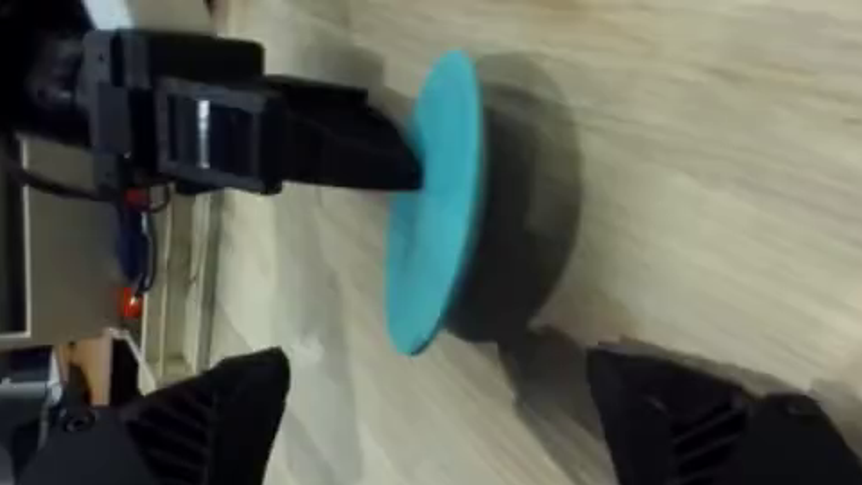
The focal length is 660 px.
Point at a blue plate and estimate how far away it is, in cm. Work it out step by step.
Pixel: (435, 214)
Opposite edges: (405, 353), (470, 60)
Span in pixels = √((470 - 405)² + (353 - 60)²) = 300 px
Actual span ≈ 10.6 cm
Depth = focal length · actual span / span in pixels = 660 · 10.6 / 300 = 23.3 cm
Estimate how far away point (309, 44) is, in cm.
37.2
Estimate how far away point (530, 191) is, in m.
0.24
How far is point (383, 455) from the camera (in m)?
0.34
